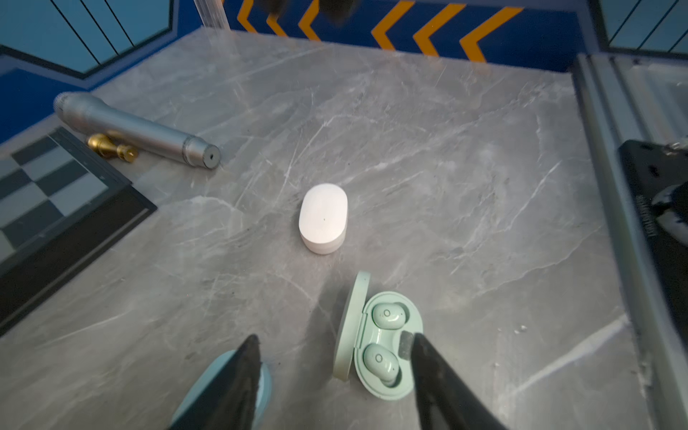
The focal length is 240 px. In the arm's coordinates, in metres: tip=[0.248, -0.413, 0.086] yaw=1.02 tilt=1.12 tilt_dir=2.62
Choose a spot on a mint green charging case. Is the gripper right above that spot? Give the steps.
Mint green charging case: pixel (375, 387)
Going straight down, the gripper lands at: (337, 364)
Error right in the picture: about 0.022 m
Error up in the picture: about -0.007 m
Picture right, in the arm's axes = (cos(yaw), sin(yaw)) = (cos(1.02), sin(1.02)) = (0.523, 0.852)
Picture up, in the arm's axes = (-sin(yaw), cos(yaw)) = (-0.852, 0.523)
Move = error right * picture right + error up * picture up = 0.022 * (0.523, 0.852) + (-0.007) * (-0.852, 0.523) = (0.017, 0.015) m
Target = tip + move = (0.248, -0.413) + (0.017, 0.015) = (0.265, -0.398) m
Distance to move = sqrt(0.017^2 + 0.015^2) = 0.023 m
Lined up (within 0.02 m)? 0.023 >= 0.02, so no
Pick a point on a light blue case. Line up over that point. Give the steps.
Light blue case: pixel (266, 387)
Going straight down, the gripper lands at: (337, 364)
Error right in the picture: about -0.045 m
Error up in the picture: about -0.007 m
Picture right, in the arm's axes = (cos(yaw), sin(yaw)) = (cos(1.02), sin(1.02)) = (0.523, 0.852)
Picture up, in the arm's axes = (-sin(yaw), cos(yaw)) = (-0.852, 0.523)
Move = error right * picture right + error up * picture up = -0.045 * (0.523, 0.852) + (-0.007) * (-0.852, 0.523) = (-0.018, -0.042) m
Target = tip + move = (0.248, -0.413) + (-0.018, -0.042) = (0.230, -0.455) m
Distance to move = sqrt((-0.018)^2 + (-0.042)^2) = 0.046 m
Lined up to begin with (within 0.02 m)? 0.046 >= 0.02, so no
